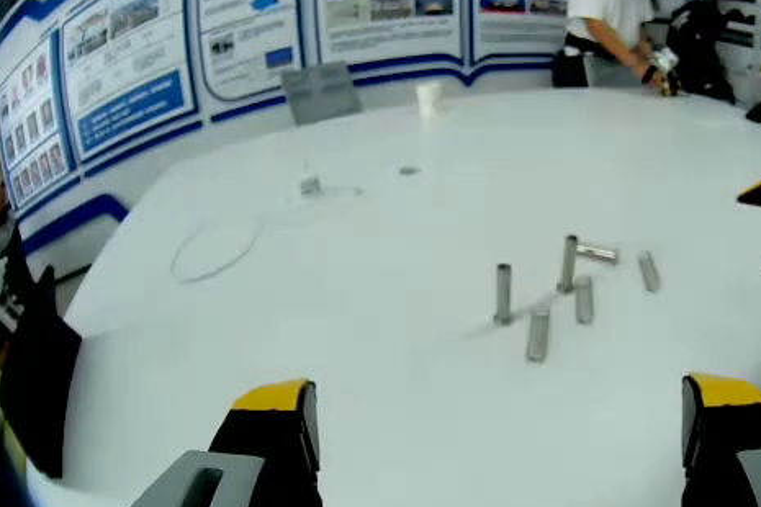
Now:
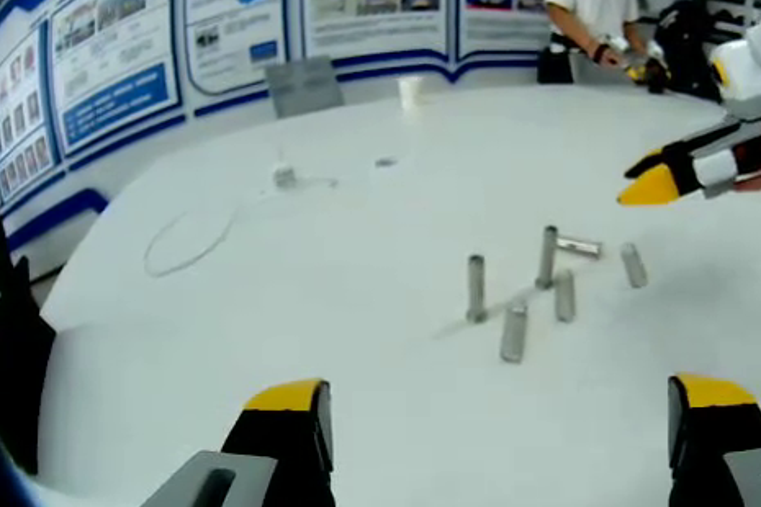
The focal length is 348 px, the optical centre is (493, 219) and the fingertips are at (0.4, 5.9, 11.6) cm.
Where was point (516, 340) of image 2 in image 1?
[540, 341]
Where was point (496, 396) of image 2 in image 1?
[518, 397]
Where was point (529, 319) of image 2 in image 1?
[551, 322]
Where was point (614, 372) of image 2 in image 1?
[630, 371]
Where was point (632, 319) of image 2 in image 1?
[647, 321]
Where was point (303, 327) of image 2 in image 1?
[334, 332]
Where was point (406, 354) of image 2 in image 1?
[437, 356]
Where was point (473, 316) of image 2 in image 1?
[500, 319]
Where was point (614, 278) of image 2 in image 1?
[630, 282]
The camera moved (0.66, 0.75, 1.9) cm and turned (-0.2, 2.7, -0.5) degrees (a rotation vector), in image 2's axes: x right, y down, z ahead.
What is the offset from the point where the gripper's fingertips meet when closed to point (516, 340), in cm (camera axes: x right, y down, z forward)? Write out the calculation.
Match in image 1: (540, 341)
Lens distortion: small
Without the rotation = (540, 341) rotated by (0.2, -2.7, 0.5) degrees = (522, 339)
Parallax in x = 522 - 516 = 6 px, too small to triangulate
Depth by eye ≈ 24.6 cm
Right of the camera ≈ 1.7 cm
Down from the camera ≈ 8.9 cm
From the fingertips = (right, down, depth) - fingertips = (1.7, 8.9, 24.6) - (0.4, 5.9, 11.6) = (1.3, 3.0, 13.0) cm
Is that point where the fingertips would close? no
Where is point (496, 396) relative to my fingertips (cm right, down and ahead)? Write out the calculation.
Match in image 1: (518, 397)
Lens distortion: too large to triangulate
Depth by eye ≈ 20.6 cm
Right of the camera ≈ 0.2 cm
Down from the camera ≈ 11.6 cm
From the fingertips = (right, down, depth) - fingertips = (0.2, 11.6, 20.6) - (0.4, 5.9, 11.6) = (-0.2, 5.7, 9.0) cm
Is that point where the fingertips would close? no
